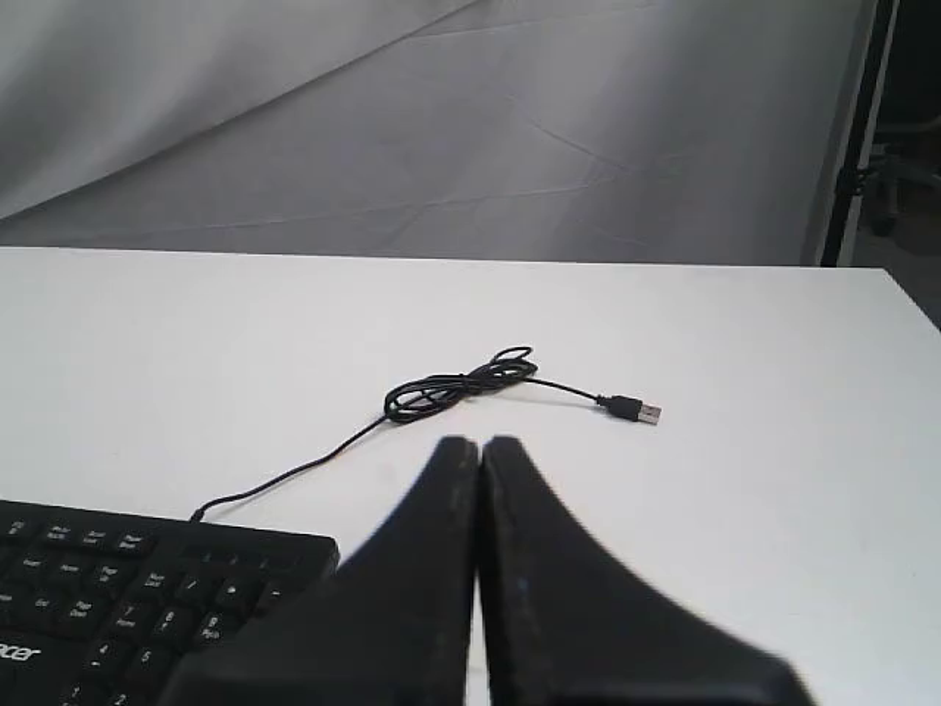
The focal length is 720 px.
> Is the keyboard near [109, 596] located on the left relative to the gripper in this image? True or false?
True.
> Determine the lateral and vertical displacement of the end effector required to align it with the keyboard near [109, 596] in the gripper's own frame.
Left: 16.1 centimetres; down: 15.6 centimetres.
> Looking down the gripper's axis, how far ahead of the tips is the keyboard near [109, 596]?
Around 16.6 centimetres.
